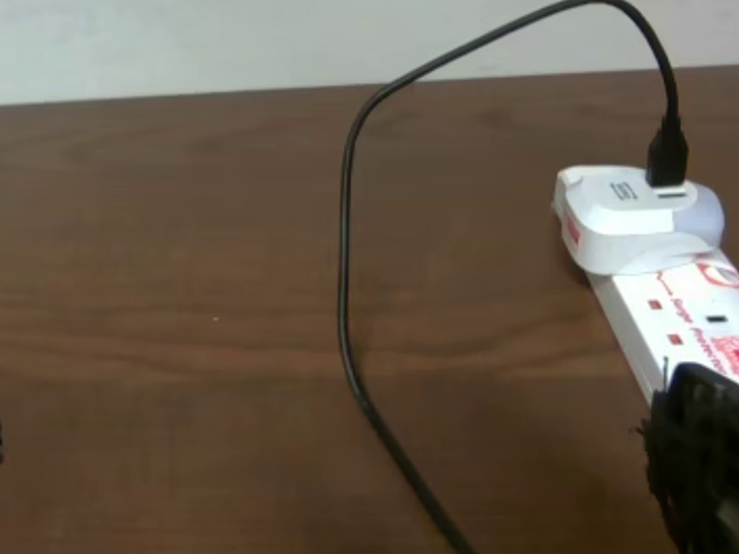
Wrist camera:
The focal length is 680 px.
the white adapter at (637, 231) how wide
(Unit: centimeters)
About 7.4 centimeters.
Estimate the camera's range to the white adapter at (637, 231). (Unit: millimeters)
Around 318 millimeters.
